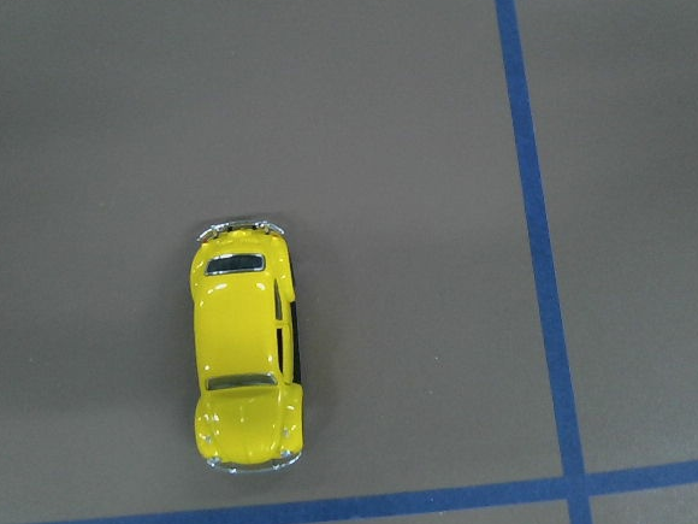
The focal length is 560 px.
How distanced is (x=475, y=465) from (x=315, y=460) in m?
0.075

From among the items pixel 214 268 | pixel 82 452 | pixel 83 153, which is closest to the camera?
pixel 214 268

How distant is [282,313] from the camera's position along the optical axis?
9.56 inches

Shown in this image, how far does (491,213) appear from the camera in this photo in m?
0.278

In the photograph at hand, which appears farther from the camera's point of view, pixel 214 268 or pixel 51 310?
pixel 51 310

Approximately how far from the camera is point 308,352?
26.8 centimetres

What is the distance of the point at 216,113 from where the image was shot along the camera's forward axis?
0.286 metres

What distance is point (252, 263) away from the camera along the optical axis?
24.0cm

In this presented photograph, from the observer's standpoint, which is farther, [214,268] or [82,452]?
[82,452]

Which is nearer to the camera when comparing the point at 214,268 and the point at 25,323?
the point at 214,268

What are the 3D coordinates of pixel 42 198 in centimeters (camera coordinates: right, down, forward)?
(-15.6, -3.2, 27.9)

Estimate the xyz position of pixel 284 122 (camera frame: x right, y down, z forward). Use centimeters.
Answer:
(-3.3, -7.2, 28.5)

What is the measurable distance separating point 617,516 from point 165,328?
23.1cm

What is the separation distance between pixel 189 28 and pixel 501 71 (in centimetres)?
16.4

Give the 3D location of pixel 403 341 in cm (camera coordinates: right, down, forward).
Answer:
(2.6, 3.8, 26.9)

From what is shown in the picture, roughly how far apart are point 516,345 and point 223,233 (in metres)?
0.150

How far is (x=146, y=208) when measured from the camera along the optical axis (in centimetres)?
27.8

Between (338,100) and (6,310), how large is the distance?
197 millimetres

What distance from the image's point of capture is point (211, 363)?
0.233 meters

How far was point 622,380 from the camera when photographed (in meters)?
0.266

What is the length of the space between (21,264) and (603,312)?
0.288m

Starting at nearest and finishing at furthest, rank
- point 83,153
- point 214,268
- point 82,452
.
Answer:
point 214,268 → point 82,452 → point 83,153

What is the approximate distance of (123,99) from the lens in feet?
0.941
